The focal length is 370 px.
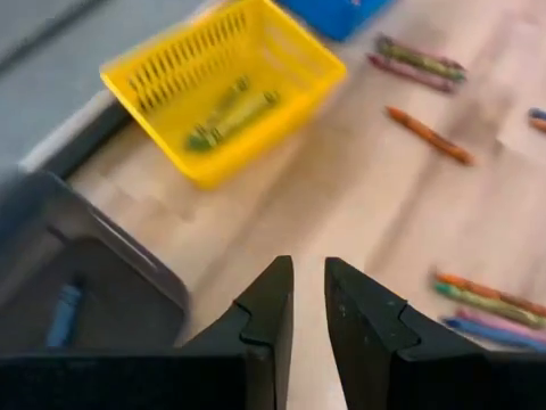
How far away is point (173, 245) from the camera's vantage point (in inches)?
11.03

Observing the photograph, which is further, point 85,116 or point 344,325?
point 85,116

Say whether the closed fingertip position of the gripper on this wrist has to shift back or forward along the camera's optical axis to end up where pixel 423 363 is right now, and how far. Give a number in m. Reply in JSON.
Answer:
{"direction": "back", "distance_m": 0.059}

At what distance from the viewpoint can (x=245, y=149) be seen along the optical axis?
264 mm

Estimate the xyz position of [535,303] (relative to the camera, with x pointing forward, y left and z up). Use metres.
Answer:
(0.283, -0.205, -0.077)

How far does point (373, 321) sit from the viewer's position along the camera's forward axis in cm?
6.8

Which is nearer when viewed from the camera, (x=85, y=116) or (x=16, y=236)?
(x=16, y=236)

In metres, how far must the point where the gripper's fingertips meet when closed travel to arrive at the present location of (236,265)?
0.175

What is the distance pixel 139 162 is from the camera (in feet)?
0.998

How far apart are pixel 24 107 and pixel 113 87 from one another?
1267mm

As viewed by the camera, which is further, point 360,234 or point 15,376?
point 360,234

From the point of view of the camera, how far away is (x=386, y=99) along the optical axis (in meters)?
0.351

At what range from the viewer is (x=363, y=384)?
7.3cm

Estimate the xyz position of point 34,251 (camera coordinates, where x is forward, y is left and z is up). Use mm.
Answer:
(268, 174, -34)

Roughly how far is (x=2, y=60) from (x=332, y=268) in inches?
65.92

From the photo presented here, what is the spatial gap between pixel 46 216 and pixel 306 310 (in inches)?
8.21

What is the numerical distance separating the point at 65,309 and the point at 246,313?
0.772 feet

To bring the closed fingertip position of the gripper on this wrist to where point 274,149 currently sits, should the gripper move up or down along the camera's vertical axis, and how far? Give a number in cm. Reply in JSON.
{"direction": "up", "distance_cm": 6.8}

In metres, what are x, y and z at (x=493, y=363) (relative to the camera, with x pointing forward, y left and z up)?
(0.037, -0.022, -0.016)

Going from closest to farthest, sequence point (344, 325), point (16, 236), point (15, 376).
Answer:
point (15, 376)
point (344, 325)
point (16, 236)

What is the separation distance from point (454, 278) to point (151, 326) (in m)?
0.228

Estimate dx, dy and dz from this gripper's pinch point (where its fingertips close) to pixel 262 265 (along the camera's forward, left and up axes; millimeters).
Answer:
(170, 19, -26)

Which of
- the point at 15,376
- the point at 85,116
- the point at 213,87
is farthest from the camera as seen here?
the point at 213,87

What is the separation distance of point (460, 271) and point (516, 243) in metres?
0.060

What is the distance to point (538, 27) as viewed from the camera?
0.408 metres

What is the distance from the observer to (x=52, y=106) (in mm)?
1270

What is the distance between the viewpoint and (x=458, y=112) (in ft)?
1.155
